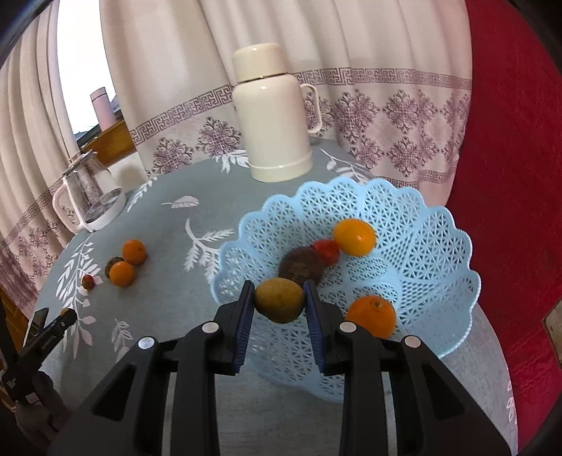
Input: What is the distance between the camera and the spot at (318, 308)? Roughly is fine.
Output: 0.09 m.
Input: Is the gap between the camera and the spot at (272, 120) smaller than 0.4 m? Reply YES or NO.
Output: YES.
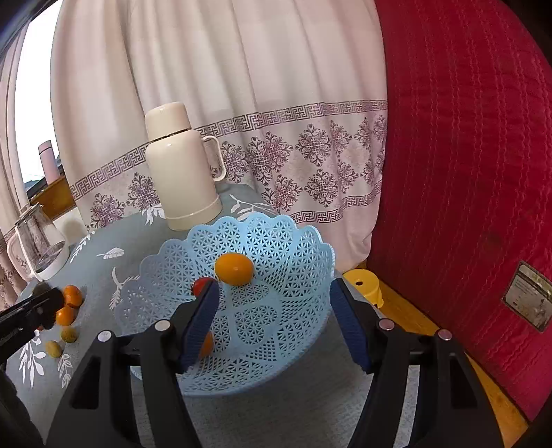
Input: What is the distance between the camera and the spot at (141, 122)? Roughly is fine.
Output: 0.47 m.
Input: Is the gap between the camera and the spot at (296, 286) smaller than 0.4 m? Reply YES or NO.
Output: YES.
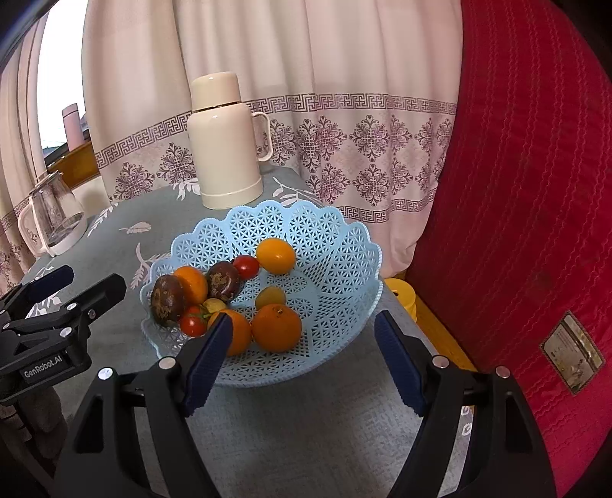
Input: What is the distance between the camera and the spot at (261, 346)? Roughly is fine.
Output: 0.17 m.
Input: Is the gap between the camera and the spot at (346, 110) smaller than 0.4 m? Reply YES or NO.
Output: NO.
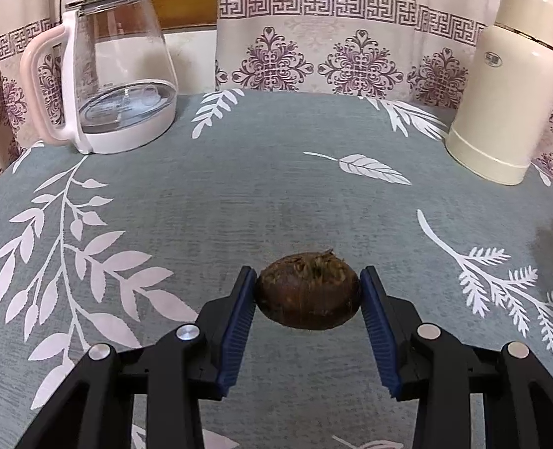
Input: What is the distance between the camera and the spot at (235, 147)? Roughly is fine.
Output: 0.32 m.
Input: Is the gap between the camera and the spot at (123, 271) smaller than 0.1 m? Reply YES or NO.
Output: NO.
